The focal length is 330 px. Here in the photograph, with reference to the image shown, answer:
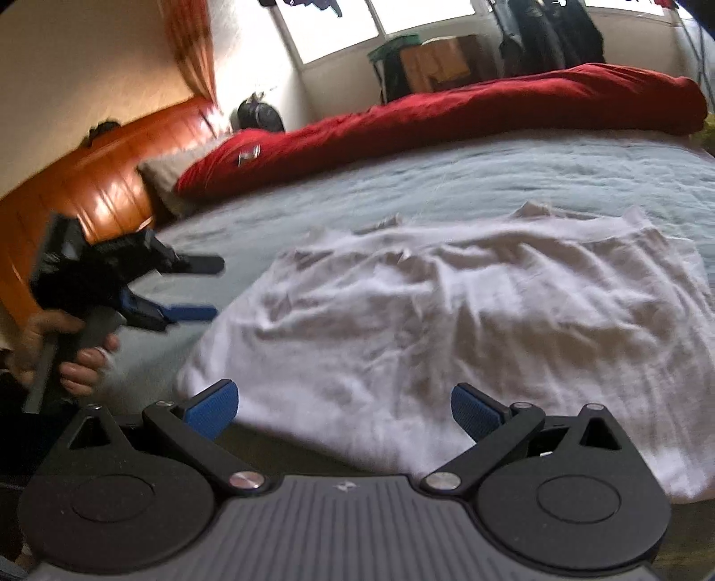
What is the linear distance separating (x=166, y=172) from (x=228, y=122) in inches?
27.64

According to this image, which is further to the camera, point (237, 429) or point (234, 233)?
point (234, 233)

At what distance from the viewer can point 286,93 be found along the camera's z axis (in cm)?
218.6

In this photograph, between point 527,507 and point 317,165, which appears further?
point 317,165

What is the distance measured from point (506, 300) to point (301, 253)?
0.783 ft

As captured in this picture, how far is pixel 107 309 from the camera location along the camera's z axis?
24.2cm

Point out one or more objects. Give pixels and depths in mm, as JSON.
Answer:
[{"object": "white cloth", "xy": [446, 322], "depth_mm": 210}, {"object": "bed", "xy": [491, 178], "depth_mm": 419}, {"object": "orange-brown headboard", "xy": [98, 178], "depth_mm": 1043}, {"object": "long red duvet", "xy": [446, 117], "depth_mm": 657}]

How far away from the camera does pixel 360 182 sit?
623mm

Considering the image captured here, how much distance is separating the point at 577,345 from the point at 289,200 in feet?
2.15

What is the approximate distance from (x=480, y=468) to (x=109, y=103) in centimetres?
183.3

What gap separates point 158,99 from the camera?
4.254ft

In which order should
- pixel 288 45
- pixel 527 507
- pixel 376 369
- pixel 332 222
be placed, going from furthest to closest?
pixel 288 45 > pixel 332 222 > pixel 376 369 > pixel 527 507

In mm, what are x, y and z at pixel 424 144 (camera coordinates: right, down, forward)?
(187, -387, 710)

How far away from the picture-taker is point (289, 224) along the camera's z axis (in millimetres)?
554

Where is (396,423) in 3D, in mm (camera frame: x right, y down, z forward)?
(28, 64, 177)

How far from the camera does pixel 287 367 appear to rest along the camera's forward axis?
24.7 centimetres

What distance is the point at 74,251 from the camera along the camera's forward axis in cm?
22.0

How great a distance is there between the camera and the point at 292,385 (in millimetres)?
229
